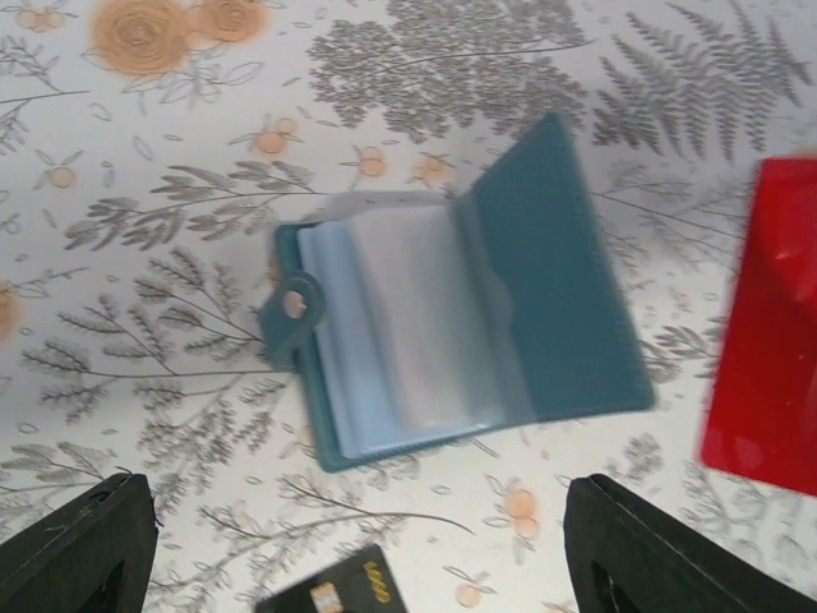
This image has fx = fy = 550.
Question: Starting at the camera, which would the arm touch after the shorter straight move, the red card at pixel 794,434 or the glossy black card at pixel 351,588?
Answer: The red card

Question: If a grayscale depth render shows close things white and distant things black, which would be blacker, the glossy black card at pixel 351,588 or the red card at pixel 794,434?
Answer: The glossy black card

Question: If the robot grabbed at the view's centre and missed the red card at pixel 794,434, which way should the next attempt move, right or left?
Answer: Right

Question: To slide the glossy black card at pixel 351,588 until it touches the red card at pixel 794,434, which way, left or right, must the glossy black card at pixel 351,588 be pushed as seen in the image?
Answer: Right

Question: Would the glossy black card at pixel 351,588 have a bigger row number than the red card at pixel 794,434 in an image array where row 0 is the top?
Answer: Yes

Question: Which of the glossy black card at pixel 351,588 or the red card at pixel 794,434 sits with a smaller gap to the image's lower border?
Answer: The glossy black card

